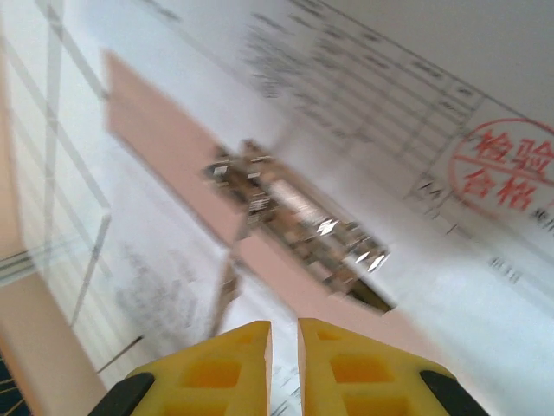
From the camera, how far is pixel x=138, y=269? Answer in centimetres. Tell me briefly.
The distance from the camera to pixel x=138, y=269 is 28.4 centimetres.
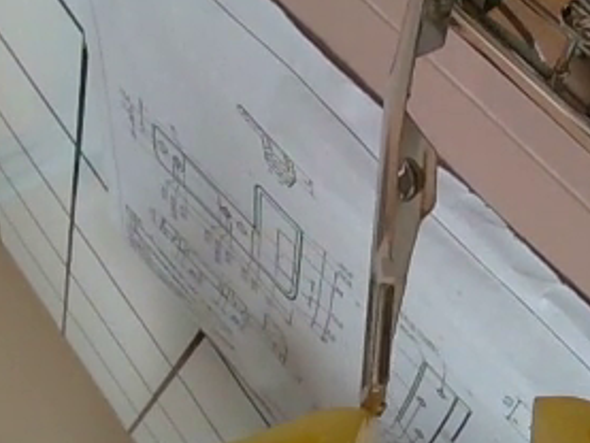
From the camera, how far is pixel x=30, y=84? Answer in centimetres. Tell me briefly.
The distance from the camera to pixel x=30, y=84 is 40.4 centimetres.
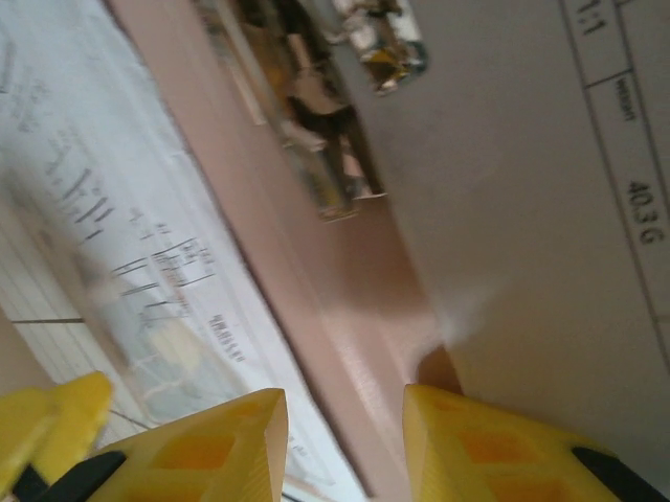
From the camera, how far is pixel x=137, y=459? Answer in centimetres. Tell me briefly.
The distance from the camera to pixel x=137, y=459 is 6.2 centimetres.
